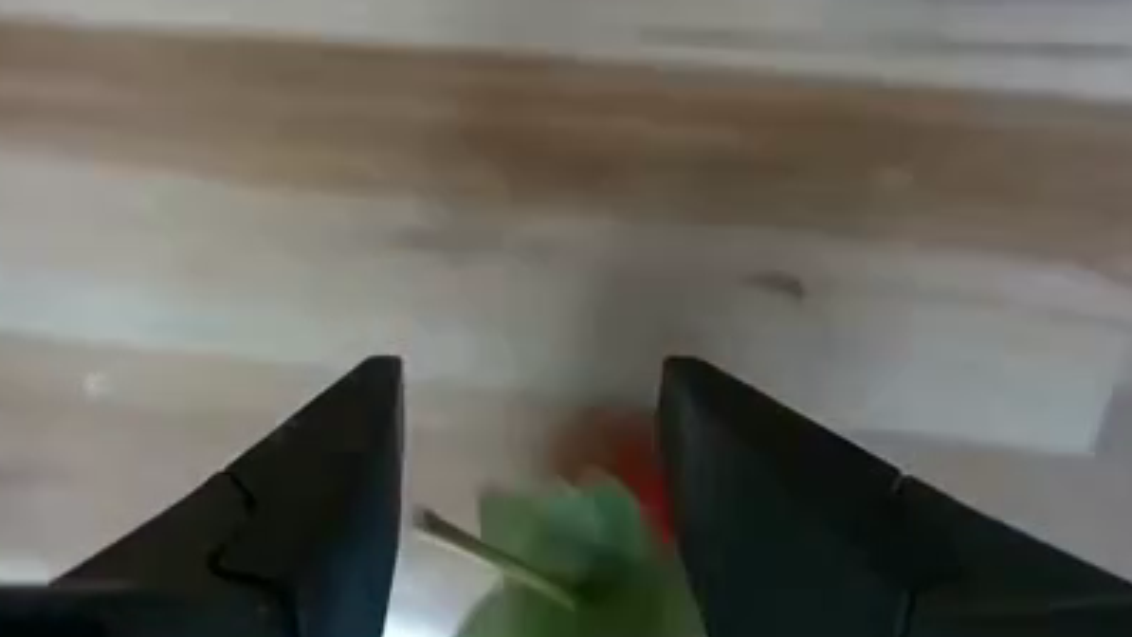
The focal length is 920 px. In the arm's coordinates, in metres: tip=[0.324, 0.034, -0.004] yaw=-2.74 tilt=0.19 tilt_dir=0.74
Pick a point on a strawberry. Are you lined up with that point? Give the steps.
Strawberry: at (578, 581)
Spot straight below the gripper: (558, 364)
Offset right in the image ≈ 0.004 m
Offset up in the image ≈ -0.027 m
Image right, in the arm's axes = (cos(yaw), sin(yaw)) = (cos(-2.74), sin(-2.74)) = (-0.920, -0.391)
Image up, in the arm's axes = (-sin(yaw), cos(yaw)) = (0.391, -0.920)
Move = offset right × image right + offset up × image up = 0.004 × (-0.920, -0.391) + (-0.027) × (0.391, -0.920) = (-0.014, 0.023) m
Target = tip + move = (0.324, 0.034) + (-0.014, 0.023) = (0.310, 0.057) m
Length of the move = √((-0.014)² + 0.023²) = 0.027 m
Lined up (within 0.02 m)? 0.027 ≥ 0.02, so no
